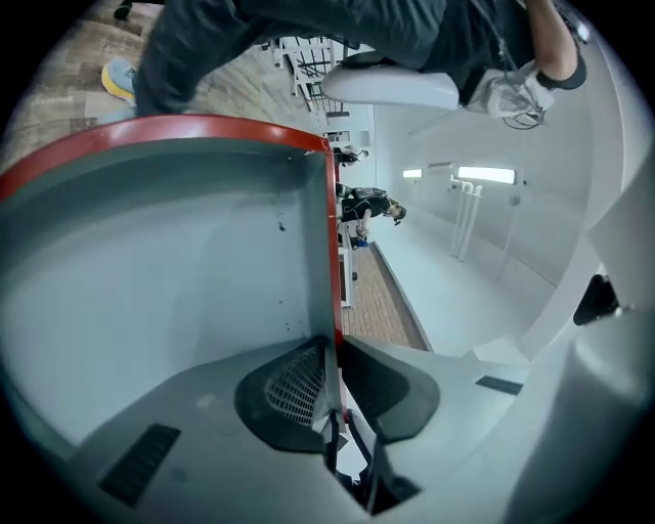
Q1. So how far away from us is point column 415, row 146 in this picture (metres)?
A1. 4.118m

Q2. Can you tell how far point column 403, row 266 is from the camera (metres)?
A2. 2.349m

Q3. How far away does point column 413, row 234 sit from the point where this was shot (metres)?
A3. 3.519m

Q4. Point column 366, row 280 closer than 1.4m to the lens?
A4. Nope

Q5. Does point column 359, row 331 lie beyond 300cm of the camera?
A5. Nope

